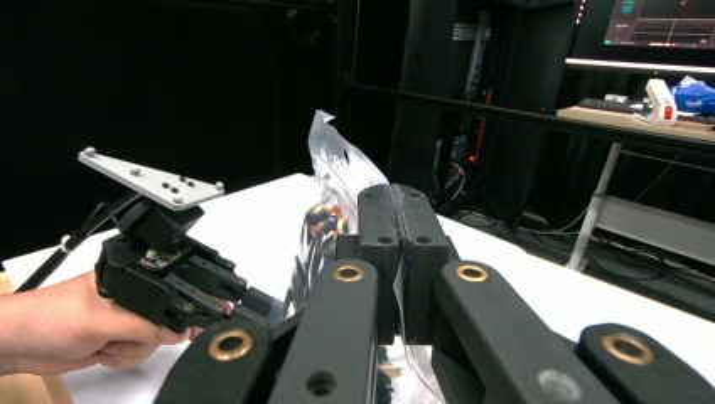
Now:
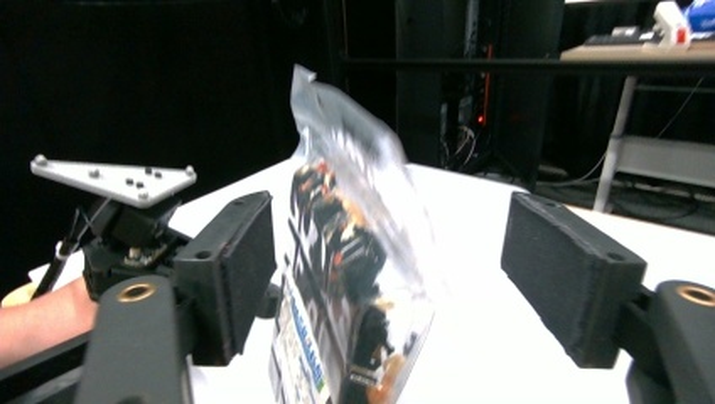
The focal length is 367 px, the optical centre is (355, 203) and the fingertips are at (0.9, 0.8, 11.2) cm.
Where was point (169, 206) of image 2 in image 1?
[195, 215]
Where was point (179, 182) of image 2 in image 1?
[210, 194]
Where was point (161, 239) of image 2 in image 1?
[177, 246]
